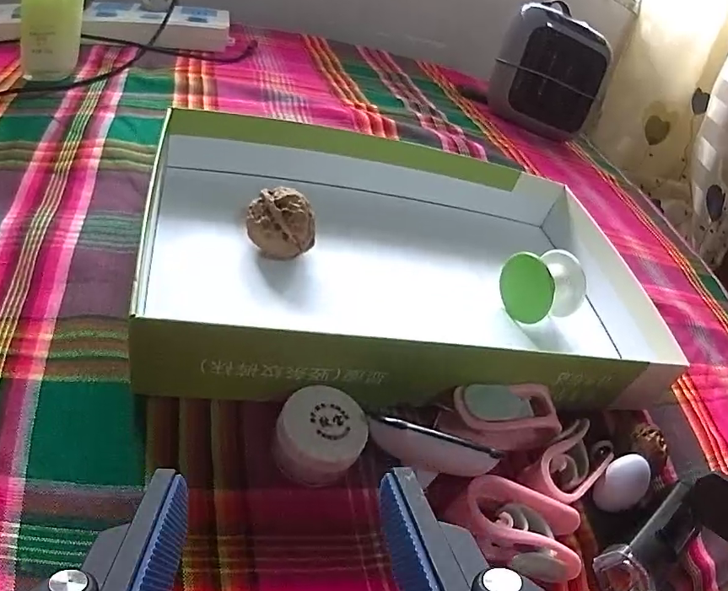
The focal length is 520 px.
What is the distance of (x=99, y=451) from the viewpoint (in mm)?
134

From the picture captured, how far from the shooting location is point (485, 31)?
0.657 meters

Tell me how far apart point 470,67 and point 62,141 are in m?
0.599

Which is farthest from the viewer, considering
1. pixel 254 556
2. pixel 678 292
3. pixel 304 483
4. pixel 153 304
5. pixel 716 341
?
pixel 678 292

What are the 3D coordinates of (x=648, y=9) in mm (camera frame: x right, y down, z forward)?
(466, -458, 646)

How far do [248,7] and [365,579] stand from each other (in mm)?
630

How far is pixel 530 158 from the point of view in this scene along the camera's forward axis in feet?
1.454

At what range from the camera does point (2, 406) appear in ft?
0.431

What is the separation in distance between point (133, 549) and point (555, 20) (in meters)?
0.536

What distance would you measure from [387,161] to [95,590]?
0.820 feet

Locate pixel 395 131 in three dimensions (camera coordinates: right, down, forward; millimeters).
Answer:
(25, -120, 369)

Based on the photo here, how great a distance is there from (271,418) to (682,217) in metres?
0.792

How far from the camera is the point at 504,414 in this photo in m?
0.172

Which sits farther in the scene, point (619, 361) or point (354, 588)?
point (619, 361)

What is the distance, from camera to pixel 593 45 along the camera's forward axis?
449 mm

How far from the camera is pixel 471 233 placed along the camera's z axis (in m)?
0.293

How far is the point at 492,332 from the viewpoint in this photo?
0.767ft

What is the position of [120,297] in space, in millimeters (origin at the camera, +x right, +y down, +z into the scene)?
(-89, -1, 177)

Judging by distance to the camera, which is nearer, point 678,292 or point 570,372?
point 570,372

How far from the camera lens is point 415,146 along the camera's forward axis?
0.275 metres

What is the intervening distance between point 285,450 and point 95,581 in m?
0.080

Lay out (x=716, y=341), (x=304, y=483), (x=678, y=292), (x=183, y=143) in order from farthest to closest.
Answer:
(x=678, y=292), (x=716, y=341), (x=183, y=143), (x=304, y=483)

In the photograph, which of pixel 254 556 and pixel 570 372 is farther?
pixel 570 372
